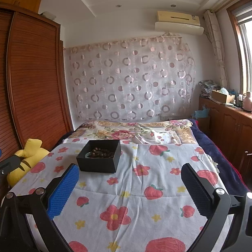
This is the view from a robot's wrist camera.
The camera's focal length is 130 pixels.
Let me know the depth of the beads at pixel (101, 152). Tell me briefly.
The beads at pixel (101, 152) sit 1.5 ft from the camera.
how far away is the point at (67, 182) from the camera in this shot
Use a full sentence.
Looking through the camera, the point at (67, 182) is about 0.3 ft away.
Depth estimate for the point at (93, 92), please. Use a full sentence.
The picture puts the point at (93, 92) at a depth of 7.2 ft.
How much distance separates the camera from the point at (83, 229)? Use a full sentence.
The point at (83, 229) lies at roughly 0.6 ft from the camera.
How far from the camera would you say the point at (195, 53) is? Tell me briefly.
The depth of the point at (195, 53) is 5.7 ft.
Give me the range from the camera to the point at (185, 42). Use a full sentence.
The range from the camera to the point at (185, 42) is 5.5 ft.
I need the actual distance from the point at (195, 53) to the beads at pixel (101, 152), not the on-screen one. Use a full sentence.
The distance of the point at (195, 53) from the beads at pixel (101, 152) is about 7.7 ft.
